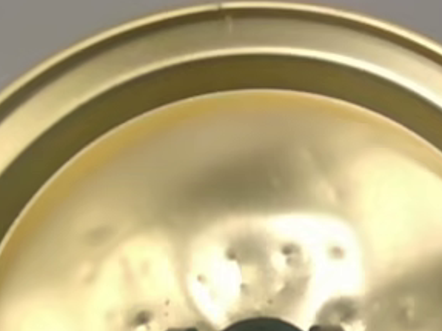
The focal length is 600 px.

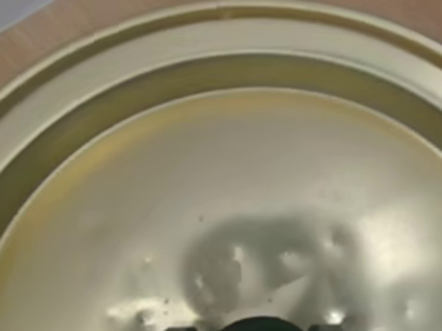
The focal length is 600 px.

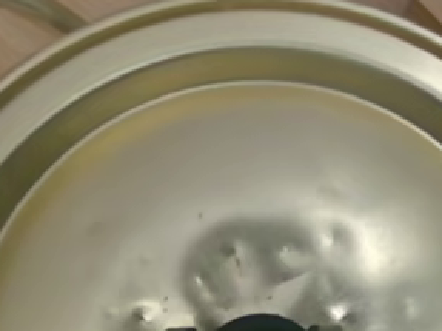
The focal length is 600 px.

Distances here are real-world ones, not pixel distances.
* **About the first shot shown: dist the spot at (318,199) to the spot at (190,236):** 3.2 centimetres.
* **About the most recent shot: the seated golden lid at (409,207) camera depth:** 13.5 centimetres.
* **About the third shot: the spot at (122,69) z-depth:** 14.5 centimetres.
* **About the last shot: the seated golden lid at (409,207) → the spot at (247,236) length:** 3.9 centimetres.
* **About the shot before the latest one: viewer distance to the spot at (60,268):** 15.2 centimetres.
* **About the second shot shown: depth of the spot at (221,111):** 15.4 centimetres.
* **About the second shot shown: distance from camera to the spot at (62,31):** 28.7 centimetres.
